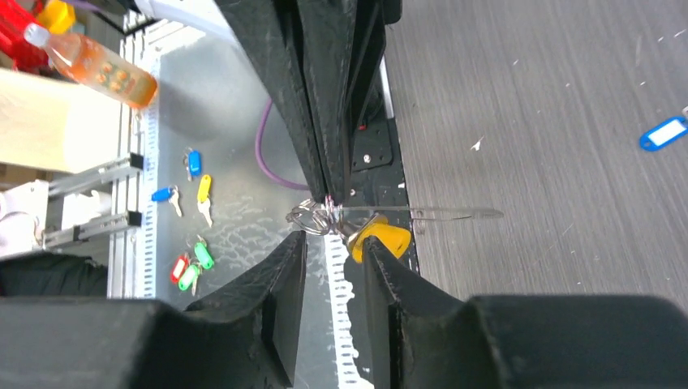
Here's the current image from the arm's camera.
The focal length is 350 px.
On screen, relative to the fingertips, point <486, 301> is lower.
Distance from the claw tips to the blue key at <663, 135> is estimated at 0.430 m.
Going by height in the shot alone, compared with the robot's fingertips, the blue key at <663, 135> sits higher.
